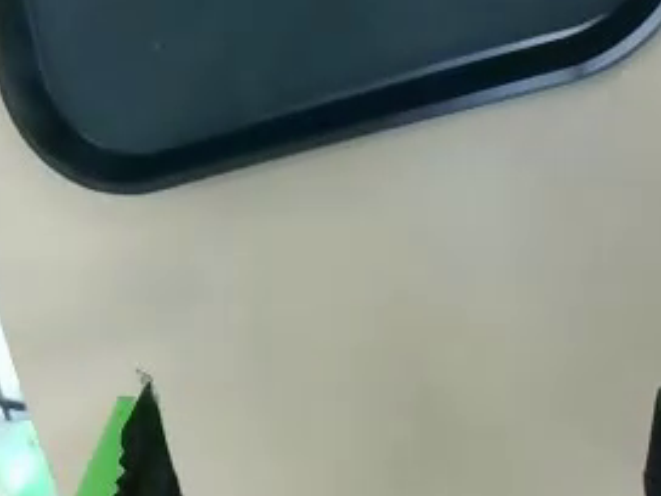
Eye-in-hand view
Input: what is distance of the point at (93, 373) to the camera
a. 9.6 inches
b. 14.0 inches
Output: b. 14.0 inches
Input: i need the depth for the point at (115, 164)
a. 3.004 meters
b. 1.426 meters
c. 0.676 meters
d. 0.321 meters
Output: d. 0.321 meters
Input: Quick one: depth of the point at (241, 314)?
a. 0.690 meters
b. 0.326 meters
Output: b. 0.326 meters
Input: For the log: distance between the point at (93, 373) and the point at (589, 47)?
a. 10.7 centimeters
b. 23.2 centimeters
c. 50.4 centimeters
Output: b. 23.2 centimeters
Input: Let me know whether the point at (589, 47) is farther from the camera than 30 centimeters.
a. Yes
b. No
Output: b. No
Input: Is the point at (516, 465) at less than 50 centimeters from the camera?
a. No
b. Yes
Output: b. Yes
